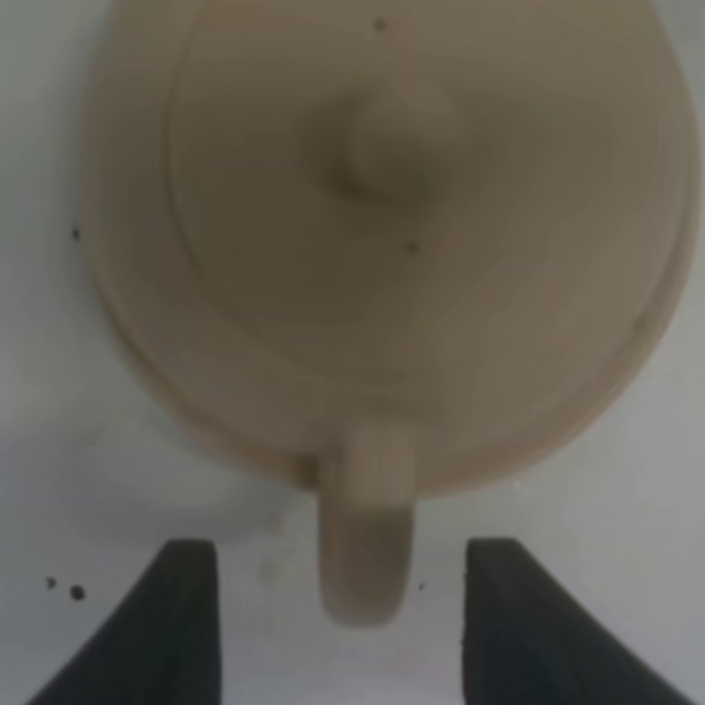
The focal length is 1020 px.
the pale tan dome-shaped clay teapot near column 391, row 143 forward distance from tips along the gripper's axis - 5.5 cm
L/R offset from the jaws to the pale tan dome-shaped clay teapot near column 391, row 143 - Right 0.8 cm
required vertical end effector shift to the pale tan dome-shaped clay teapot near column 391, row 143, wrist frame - Up 3.9 cm
